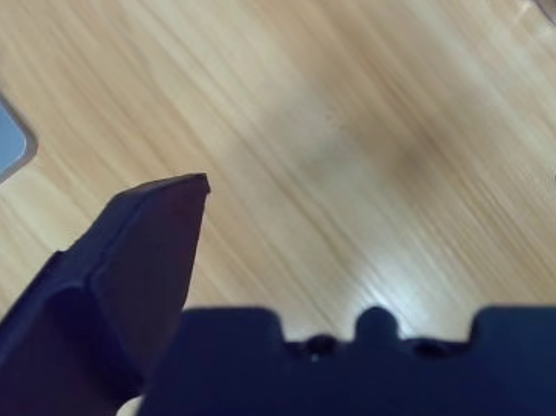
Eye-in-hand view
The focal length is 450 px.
I'd like the distance from the camera to pixel (327,86). Give it in mm.
264 mm
I'd like the distance from the camera to pixel (330,113). Give it in mm.
263 mm
I'd like the distance from the camera to pixel (265,190). Give it in mm.
266 mm
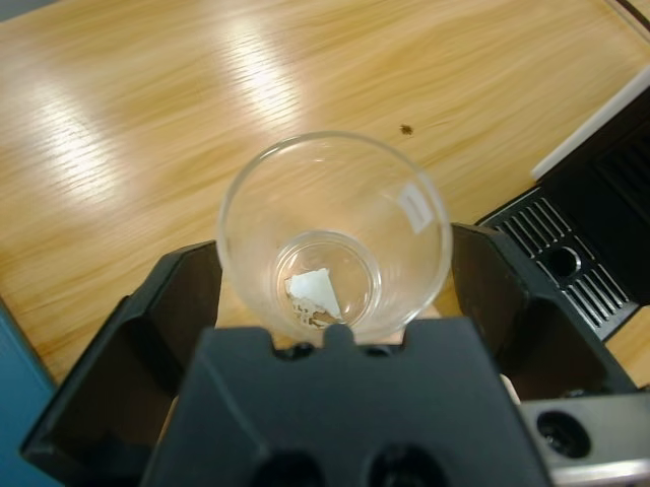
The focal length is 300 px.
I'd like the distance from the camera to pixel (615,219). Give it in mm.
146 mm
I'd like the distance from the camera to pixel (113,174). Give it in mm.
180 mm
I'd like the distance from the camera to pixel (12,236). Give it in mm.
162 mm
